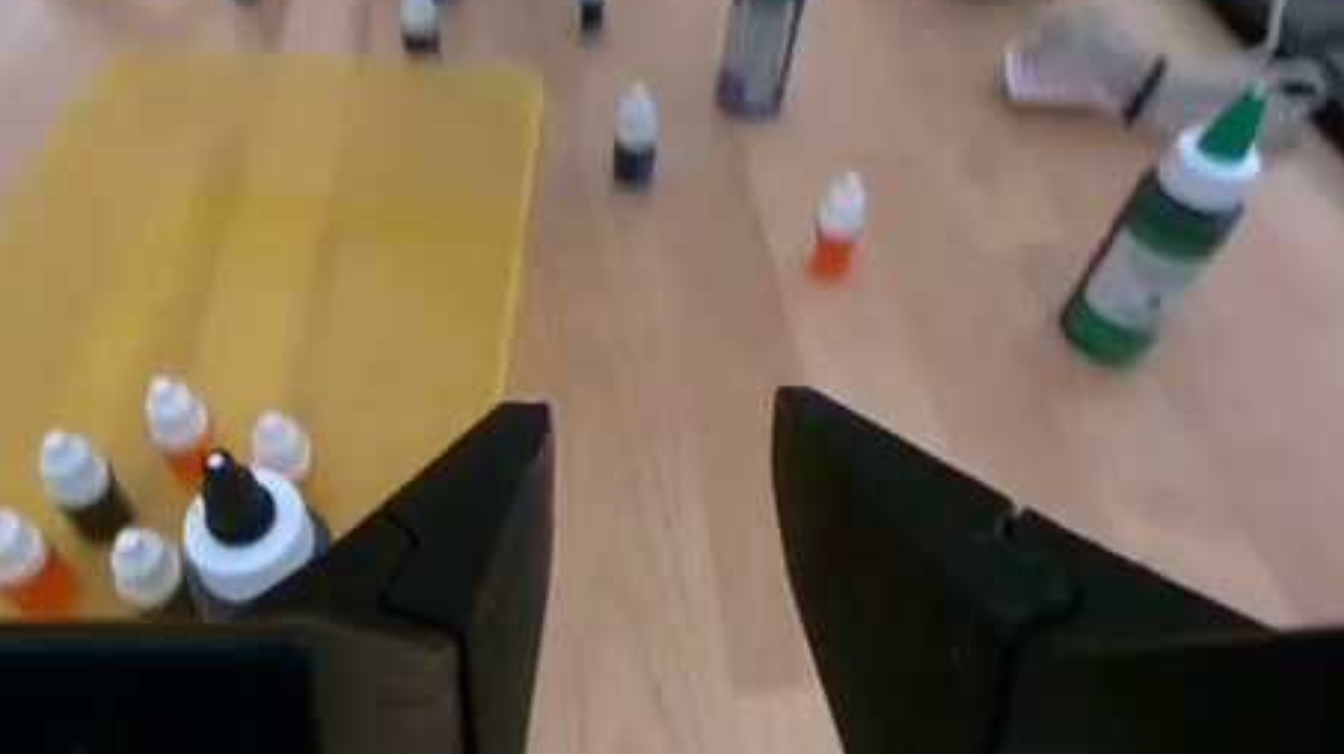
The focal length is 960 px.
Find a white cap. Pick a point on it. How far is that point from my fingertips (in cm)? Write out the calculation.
Where the fingertips would meet: pixel (665, 422), depth ≈ 10.9 cm
White cap: pixel (4, 538), depth ≈ 26.9 cm
Ahead = object depth - fingertip depth = 26.9 - 10.9 = 16.0 cm
Right of the fingertips ≈ -17.1 cm
Down from the fingertips ≈ 6.1 cm
Total distance = √(ahead² + right² + down²) = √(16.0² + (-17.1)² + 6.1²) = 24.2 cm
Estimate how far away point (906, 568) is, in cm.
7.2
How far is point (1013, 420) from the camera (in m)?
0.358
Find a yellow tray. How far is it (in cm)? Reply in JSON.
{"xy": [253, 235], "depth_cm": 41.2}
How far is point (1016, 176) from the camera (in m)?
0.455
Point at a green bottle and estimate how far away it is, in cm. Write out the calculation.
Position in the image: (1182, 209)
Edge pixels: (1083, 348), (1262, 101)
Apparent size = √((1262 - 1083)² + (348 - 101)²) = 305 px
Actual size ≈ 11.1 cm
Distance = focal length × actual size / apparent size = 960 × 11.1 / 305 = 34.9 cm
